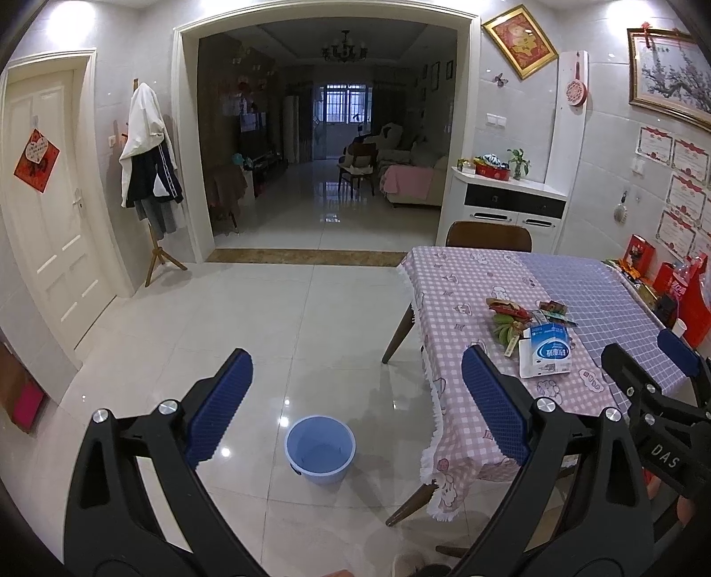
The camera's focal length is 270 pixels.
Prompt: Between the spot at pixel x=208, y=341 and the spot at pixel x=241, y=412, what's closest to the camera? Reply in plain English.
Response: Weighing the spot at pixel x=208, y=341 against the spot at pixel x=241, y=412 for camera distance, the nearer is the spot at pixel x=241, y=412.

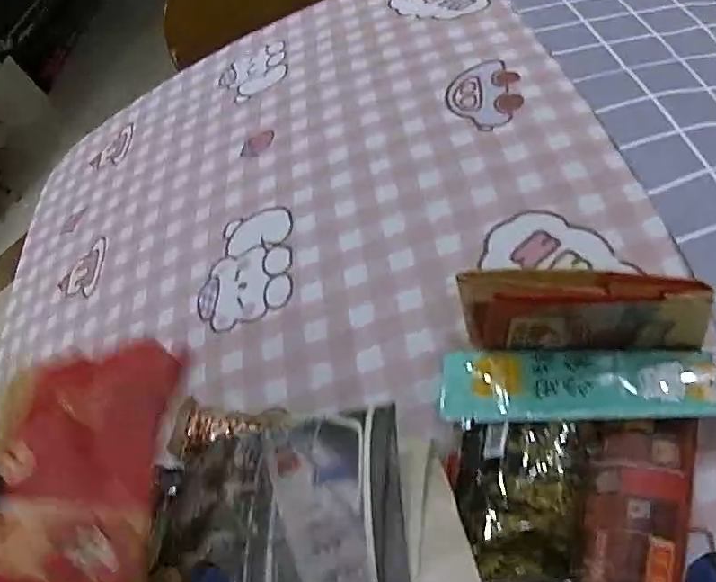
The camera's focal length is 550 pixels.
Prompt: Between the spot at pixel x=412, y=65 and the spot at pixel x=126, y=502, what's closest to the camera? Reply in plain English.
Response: Weighing the spot at pixel x=412, y=65 against the spot at pixel x=126, y=502 for camera distance, the nearer is the spot at pixel x=126, y=502.

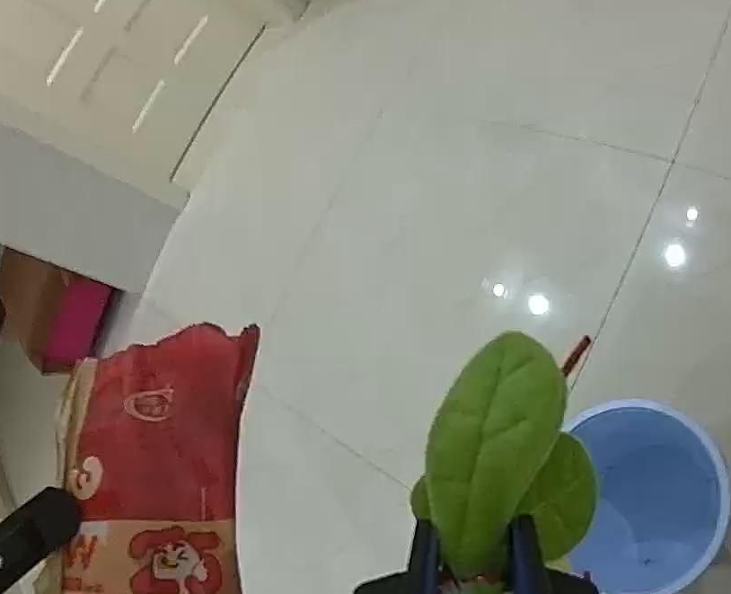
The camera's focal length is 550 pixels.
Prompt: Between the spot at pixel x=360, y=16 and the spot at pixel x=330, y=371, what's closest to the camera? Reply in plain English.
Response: Weighing the spot at pixel x=360, y=16 against the spot at pixel x=330, y=371 for camera distance, the nearer is the spot at pixel x=330, y=371.

